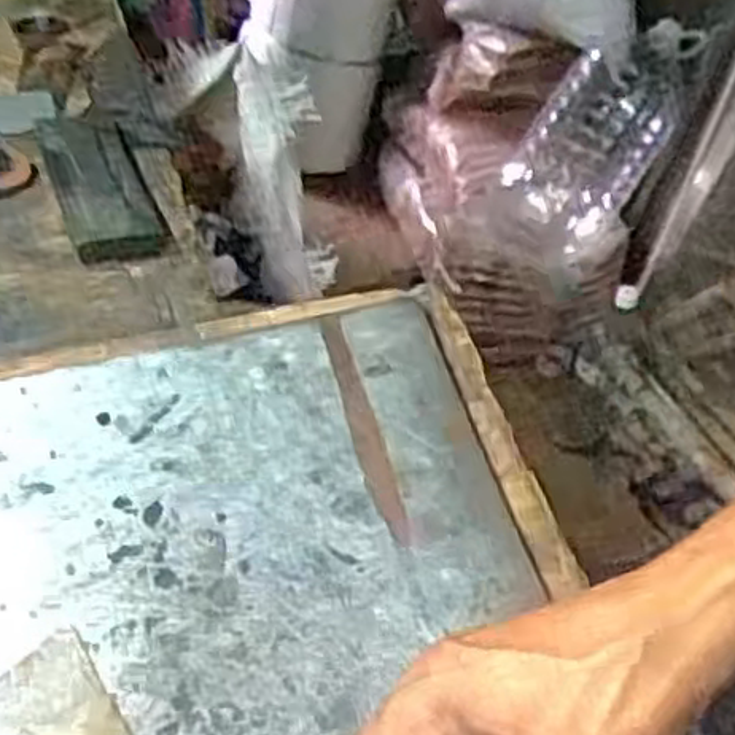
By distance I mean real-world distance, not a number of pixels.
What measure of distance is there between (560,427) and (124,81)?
109.0cm

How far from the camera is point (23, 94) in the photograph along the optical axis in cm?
82.4

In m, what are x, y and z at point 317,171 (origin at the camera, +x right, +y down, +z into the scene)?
(-0.105, -0.411, 2.302)

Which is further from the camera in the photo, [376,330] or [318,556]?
[376,330]

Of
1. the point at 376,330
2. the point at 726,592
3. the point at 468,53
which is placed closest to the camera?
the point at 726,592

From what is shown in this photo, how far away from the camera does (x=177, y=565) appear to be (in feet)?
1.469

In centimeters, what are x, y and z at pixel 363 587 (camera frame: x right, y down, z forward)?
(-0.2, 8.9, 43.9)

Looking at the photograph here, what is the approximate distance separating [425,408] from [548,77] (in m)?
1.603

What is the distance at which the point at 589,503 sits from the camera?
1740 mm

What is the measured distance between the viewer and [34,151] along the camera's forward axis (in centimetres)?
72.1

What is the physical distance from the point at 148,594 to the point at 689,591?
0.221 m

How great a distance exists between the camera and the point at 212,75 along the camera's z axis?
1.091 m

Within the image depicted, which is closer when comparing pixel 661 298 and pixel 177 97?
pixel 177 97

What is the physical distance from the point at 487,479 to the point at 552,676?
173 millimetres

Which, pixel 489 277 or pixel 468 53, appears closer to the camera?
pixel 489 277

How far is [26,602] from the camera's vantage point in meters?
0.436

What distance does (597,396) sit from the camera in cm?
178.1

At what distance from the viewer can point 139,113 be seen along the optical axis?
0.808 meters

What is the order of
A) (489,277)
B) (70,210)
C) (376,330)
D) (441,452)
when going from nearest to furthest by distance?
(441,452) < (376,330) < (70,210) < (489,277)

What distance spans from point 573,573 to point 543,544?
1.7cm

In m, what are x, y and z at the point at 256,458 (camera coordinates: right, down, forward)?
(-0.049, 0.041, 0.487)

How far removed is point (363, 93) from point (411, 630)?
1903 mm

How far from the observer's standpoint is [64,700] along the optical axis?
402 mm
